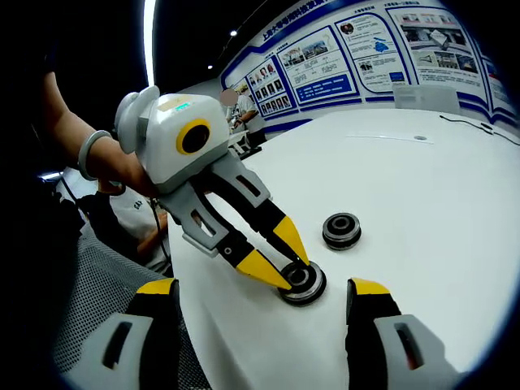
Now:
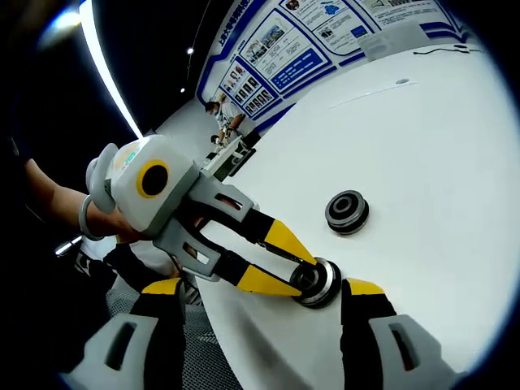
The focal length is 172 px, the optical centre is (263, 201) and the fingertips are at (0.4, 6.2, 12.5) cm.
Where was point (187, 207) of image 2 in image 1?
[205, 177]
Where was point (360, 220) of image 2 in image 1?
[352, 240]
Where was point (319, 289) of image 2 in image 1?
[306, 288]
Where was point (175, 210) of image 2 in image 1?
[193, 175]
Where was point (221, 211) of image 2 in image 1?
[239, 192]
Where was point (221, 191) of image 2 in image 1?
[243, 174]
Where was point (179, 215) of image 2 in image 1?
[195, 182]
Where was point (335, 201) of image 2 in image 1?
[335, 217]
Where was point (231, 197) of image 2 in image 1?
[251, 183]
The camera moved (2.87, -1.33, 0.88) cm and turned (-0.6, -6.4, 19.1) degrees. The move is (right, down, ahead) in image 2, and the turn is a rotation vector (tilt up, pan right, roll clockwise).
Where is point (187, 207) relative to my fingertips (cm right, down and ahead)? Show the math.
In image 1: (205, 177)
Lens distortion: too large to triangulate
Estimated depth ~ 14.4 cm
Right of the camera ~ -6.8 cm
Down from the camera ~ 0.6 cm
Offset = (right, down, depth) - fingertips = (-6.8, 0.6, 14.4) - (0.4, 6.2, 12.5) = (-7.2, -5.6, 1.9) cm
Between the fingers? no
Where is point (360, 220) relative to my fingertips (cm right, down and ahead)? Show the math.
In image 1: (352, 240)
Lens distortion: too large to triangulate
Estimated depth ~ 13.3 cm
Right of the camera ~ 8.5 cm
Down from the camera ~ 1.7 cm
Offset = (right, down, depth) - fingertips = (8.5, 1.7, 13.3) - (0.4, 6.2, 12.5) = (8.1, -4.5, 0.8) cm
Between the fingers? no
